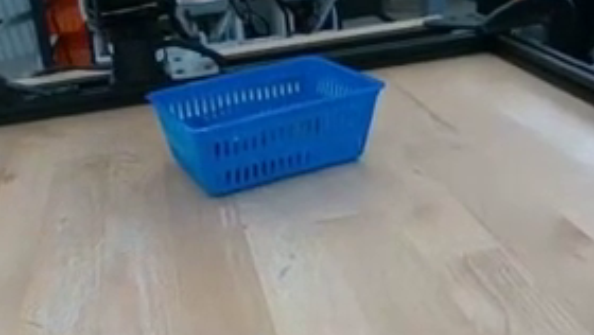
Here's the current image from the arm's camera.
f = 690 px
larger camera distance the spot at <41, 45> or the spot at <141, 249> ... the spot at <41, 45>
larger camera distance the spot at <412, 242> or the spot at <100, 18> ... the spot at <100, 18>
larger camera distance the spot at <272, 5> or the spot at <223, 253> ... the spot at <272, 5>
